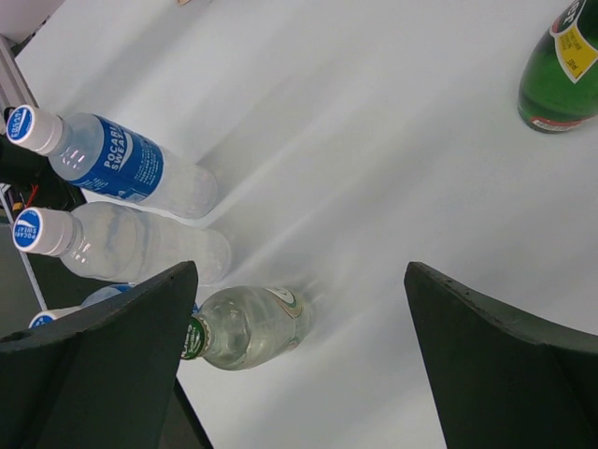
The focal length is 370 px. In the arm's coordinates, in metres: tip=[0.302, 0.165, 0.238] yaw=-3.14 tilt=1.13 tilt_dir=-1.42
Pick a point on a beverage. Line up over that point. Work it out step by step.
Beverage: at (244, 326)
Where the gripper would land: (372, 291)
Offset right in the image ≈ -0.074 m
Offset up in the image ≈ -0.029 m
Image right, in the arm's axes = (cos(yaw), sin(yaw)) = (cos(-3.14), sin(-3.14)) = (-1.000, -0.002)
Image up, in the arm's axes = (-sin(yaw), cos(yaw)) = (0.002, -1.000)
Move = offset right * image right + offset up * image up = -0.074 * (-1.000, -0.002) + (-0.029) * (0.002, -1.000) = (0.074, 0.029) m
Target = tip + move = (0.302, 0.165) + (0.074, 0.029) = (0.376, 0.194) m
Distance to move = sqrt(0.074^2 + 0.029^2) = 0.079 m
Already lined up (within 0.02 m)? 0.079 >= 0.02, so no
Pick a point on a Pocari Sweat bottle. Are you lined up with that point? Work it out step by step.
Pocari Sweat bottle: at (106, 159)
Where the gripper would land: (372, 291)
Offset right in the image ≈ -0.186 m
Offset up in the image ≈ 0.100 m
Image right, in the arm's axes = (cos(yaw), sin(yaw)) = (cos(-3.14), sin(-3.14)) = (-1.000, -0.002)
Image up, in the arm's axes = (-sin(yaw), cos(yaw)) = (0.002, -1.000)
Move = offset right * image right + offset up * image up = -0.186 * (-1.000, -0.002) + 0.100 * (0.002, -1.000) = (0.186, -0.100) m
Target = tip + move = (0.302, 0.165) + (0.186, -0.100) = (0.488, 0.065) m
Distance to move = sqrt(0.186^2 + (-0.100)^2) = 0.211 m
Lined up (within 0.02 m)? 0.211 >= 0.02, so no
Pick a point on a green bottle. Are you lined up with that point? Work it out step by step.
Green bottle: at (559, 81)
Where the gripper would land: (372, 291)
Offset right in the image ≈ 0.149 m
Offset up in the image ≈ 0.139 m
Image right, in the arm's axes = (cos(yaw), sin(yaw)) = (cos(-3.14), sin(-3.14)) = (-1.000, -0.002)
Image up, in the arm's axes = (-sin(yaw), cos(yaw)) = (0.002, -1.000)
Move = offset right * image right + offset up * image up = 0.149 * (-1.000, -0.002) + 0.139 * (0.002, -1.000) = (-0.149, -0.139) m
Target = tip + move = (0.302, 0.165) + (-0.149, -0.139) = (0.153, 0.026) m
Distance to move = sqrt((-0.149)^2 + (-0.139)^2) = 0.204 m
Lined up (within 0.02 m)? 0.204 >= 0.02, so no
